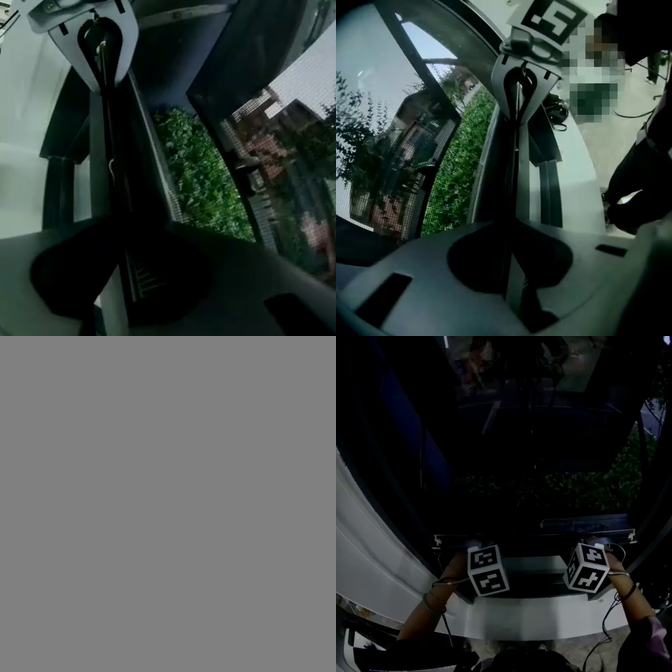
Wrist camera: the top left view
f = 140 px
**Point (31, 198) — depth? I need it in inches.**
19.4 inches

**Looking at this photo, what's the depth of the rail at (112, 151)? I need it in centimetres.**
13.7 centimetres

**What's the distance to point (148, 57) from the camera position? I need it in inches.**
13.9 inches

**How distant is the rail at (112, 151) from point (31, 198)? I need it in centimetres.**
69.7 centimetres

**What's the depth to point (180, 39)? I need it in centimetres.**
32.1 centimetres

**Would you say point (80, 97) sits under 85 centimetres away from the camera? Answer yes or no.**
yes

